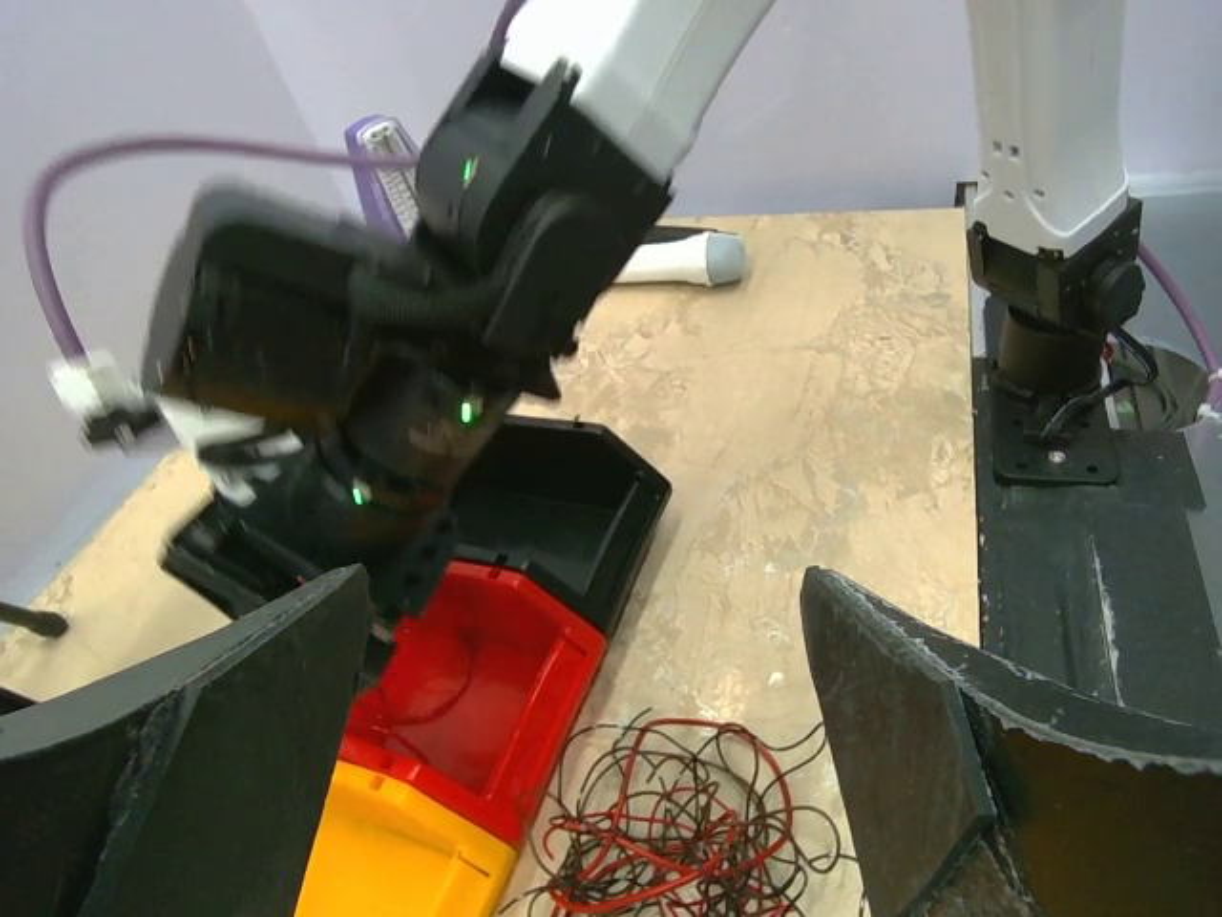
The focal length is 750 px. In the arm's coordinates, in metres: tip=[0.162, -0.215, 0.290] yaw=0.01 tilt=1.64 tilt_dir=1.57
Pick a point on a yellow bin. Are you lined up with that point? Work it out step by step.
Yellow bin: at (396, 854)
Spot straight below the gripper: below the image
Gap right in the image ≈ -0.177 m
Gap up in the image ≈ 0.049 m
Image right, in the arm's axes = (cos(yaw), sin(yaw)) = (cos(0.01), sin(0.01)) = (1.000, 0.010)
Image up, in the arm's axes = (-sin(yaw), cos(yaw)) = (-0.010, 1.000)
Move = gap right × image right + gap up × image up = -0.177 × (1.000, 0.010) + 0.049 × (-0.010, 1.000) = (-0.177, 0.047) m
Target = tip + move = (0.162, -0.215) + (-0.177, 0.047) = (-0.015, -0.168) m
Distance to move = √((-0.177)² + 0.047²) = 0.183 m
Lined up (within 0.02 m)? 0.183 ≥ 0.02, so no
